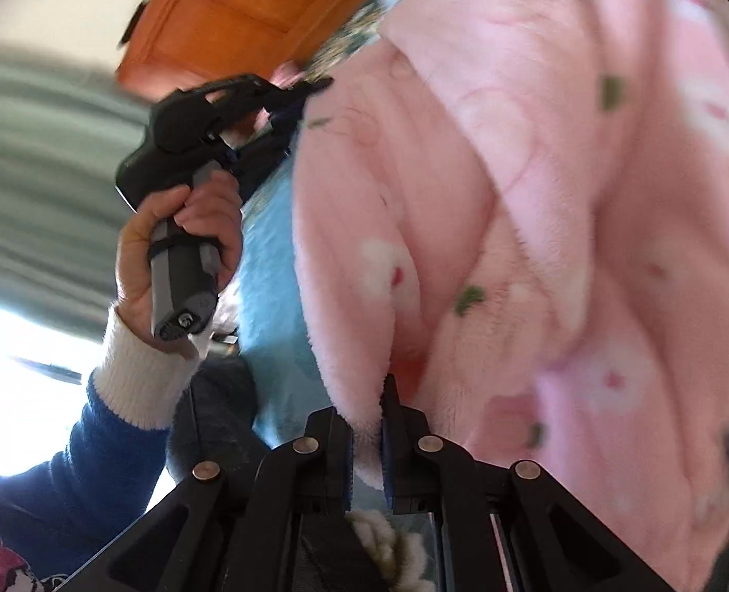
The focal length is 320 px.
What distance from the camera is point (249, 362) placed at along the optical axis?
1.712 feet

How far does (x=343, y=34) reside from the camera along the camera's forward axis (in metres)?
0.63

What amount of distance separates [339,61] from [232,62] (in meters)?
0.42

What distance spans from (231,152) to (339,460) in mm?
254

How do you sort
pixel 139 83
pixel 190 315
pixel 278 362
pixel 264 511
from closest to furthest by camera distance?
pixel 264 511
pixel 190 315
pixel 278 362
pixel 139 83

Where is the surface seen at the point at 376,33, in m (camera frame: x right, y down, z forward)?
(0.027, -0.548, 0.496)

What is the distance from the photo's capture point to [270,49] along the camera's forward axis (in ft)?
2.36

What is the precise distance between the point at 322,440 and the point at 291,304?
383mm

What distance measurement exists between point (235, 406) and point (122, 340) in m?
0.28

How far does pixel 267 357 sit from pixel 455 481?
1.492 ft

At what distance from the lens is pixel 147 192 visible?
0.618ft

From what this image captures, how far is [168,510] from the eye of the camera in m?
0.05

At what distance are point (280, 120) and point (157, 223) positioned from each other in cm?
14.2

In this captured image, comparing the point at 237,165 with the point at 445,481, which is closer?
the point at 445,481

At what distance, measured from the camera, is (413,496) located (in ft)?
0.21

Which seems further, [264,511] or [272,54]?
[272,54]

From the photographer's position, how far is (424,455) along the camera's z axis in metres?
0.07

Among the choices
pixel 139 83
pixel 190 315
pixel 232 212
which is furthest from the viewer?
pixel 139 83

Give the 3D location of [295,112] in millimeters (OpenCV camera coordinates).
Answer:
(-61, -165, 246)

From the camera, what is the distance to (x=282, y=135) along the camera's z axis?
25.9 cm

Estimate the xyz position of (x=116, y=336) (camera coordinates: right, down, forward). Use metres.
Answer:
(-0.187, 0.030, 0.184)

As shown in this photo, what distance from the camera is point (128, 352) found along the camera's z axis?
18.7 centimetres

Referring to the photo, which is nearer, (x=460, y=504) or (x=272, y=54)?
(x=460, y=504)
